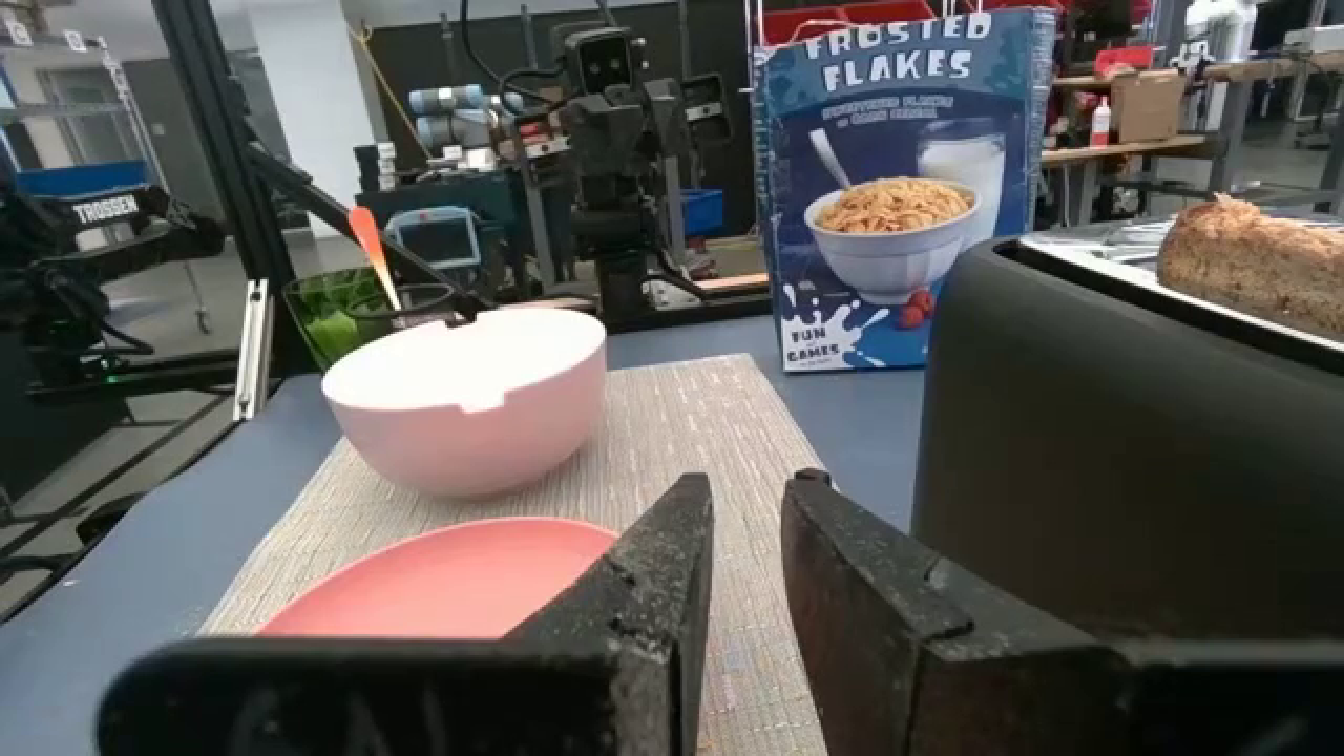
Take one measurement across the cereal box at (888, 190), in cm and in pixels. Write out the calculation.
Physical size ≈ 20.1 cm
Opposite edges: (758, 198), (1035, 183)
Apparent size = sqrt((1035 - 758)^2 + (198 - 183)^2) = 277 px
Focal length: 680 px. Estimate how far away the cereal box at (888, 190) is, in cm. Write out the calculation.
Distance from the camera = focal length * physical size / apparent size = 680 * 20.1 / 277 = 49.3 cm
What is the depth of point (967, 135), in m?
0.431
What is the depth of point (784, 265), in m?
0.556
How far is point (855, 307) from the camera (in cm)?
53.3
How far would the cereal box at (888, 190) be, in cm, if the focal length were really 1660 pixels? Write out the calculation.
Distance from the camera = focal length * physical size / apparent size = 1660 * 20.1 / 277 = 120.5 cm
